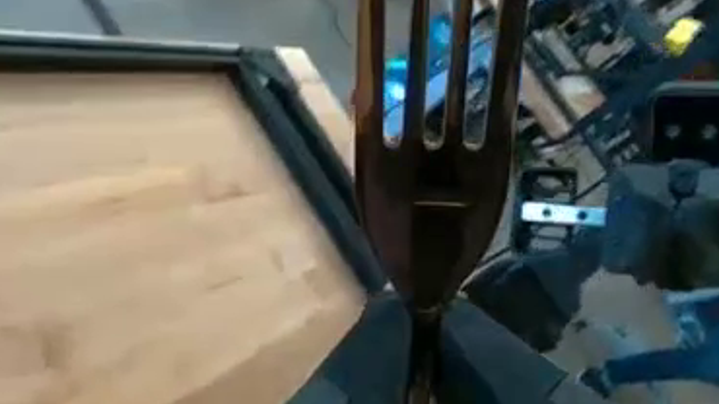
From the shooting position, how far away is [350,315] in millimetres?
596

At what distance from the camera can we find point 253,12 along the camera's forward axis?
8.472ft

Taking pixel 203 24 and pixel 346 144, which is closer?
pixel 346 144

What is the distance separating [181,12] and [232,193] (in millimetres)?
1838

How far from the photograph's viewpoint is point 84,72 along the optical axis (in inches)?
20.62

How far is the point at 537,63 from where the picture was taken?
2.094 metres

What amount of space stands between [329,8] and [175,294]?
288.2cm

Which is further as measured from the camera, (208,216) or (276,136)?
(276,136)

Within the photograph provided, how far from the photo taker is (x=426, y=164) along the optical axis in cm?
9.3

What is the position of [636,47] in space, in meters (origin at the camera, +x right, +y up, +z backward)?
(1.353, 0.755, -3.084)

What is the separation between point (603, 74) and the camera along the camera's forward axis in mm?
2895

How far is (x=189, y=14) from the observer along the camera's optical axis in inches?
88.40

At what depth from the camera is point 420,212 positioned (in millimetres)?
94

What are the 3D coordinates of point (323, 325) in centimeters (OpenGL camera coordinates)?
(-3.2, -11.0, -56.0)

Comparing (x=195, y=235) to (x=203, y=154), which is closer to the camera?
(x=195, y=235)

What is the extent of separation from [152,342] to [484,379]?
15.53 inches

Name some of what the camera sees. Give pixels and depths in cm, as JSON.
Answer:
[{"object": "copper fork", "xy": [438, 212], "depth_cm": 9.4}]

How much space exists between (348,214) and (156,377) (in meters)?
0.288
